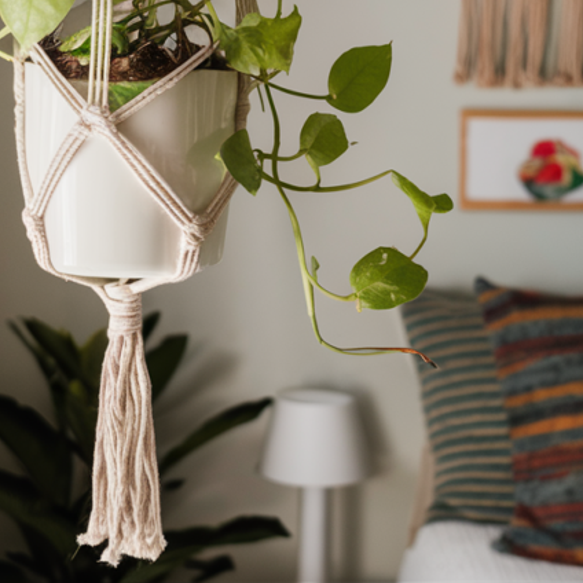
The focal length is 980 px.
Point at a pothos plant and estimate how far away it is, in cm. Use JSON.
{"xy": [176, 35], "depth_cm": 71.5}
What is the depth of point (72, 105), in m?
0.65
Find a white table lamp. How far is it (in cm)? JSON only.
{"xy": [315, 462], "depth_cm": 173.2}
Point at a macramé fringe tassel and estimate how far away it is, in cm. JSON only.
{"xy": [124, 446], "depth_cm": 71.4}
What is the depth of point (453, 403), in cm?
173.4
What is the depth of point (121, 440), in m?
0.71
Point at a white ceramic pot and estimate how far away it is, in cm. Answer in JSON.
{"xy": [113, 193], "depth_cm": 66.2}
